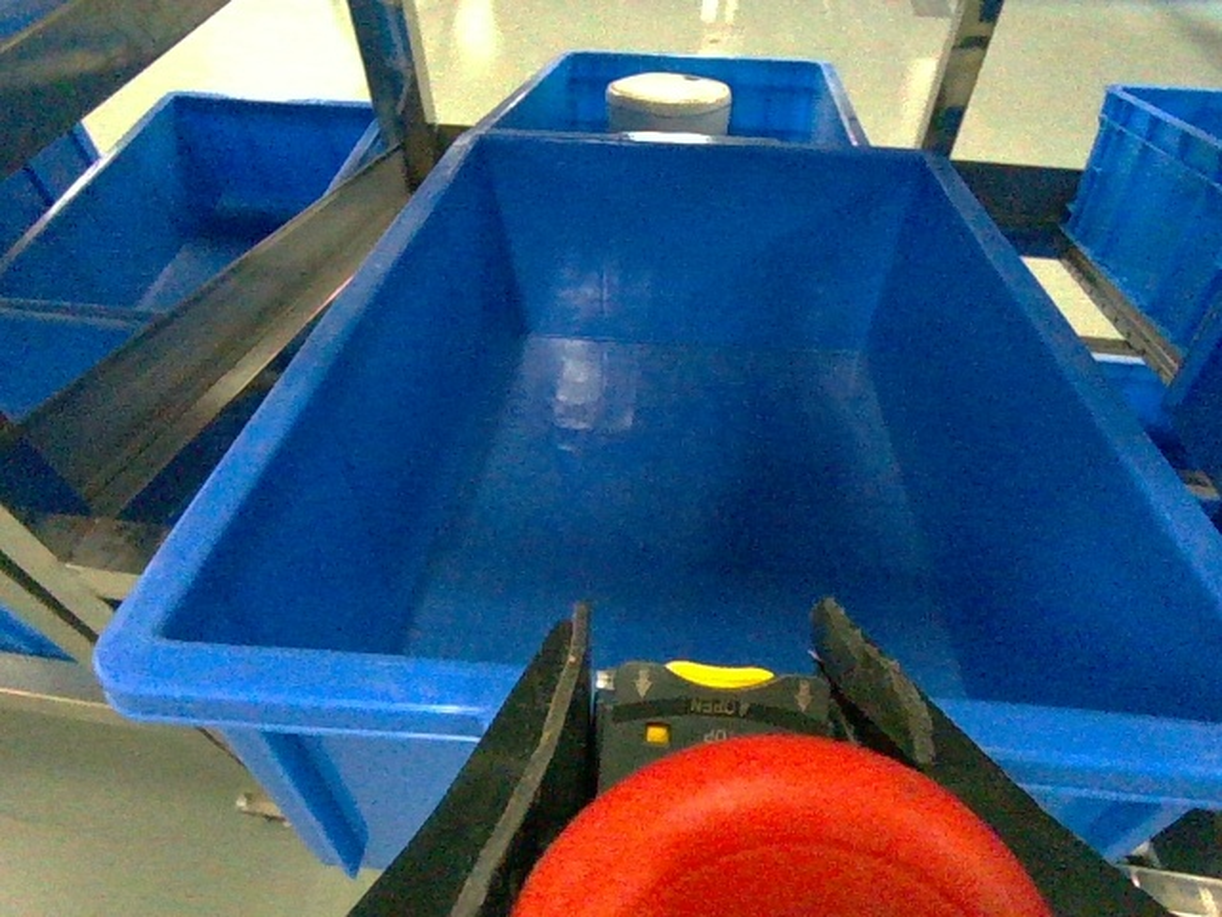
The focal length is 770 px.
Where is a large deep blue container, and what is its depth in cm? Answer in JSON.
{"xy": [285, 671], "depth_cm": 20.8}
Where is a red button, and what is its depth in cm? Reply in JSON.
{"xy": [785, 833], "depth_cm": 5.9}
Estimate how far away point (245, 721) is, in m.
0.21
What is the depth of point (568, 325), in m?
0.67
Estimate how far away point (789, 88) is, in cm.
91.4
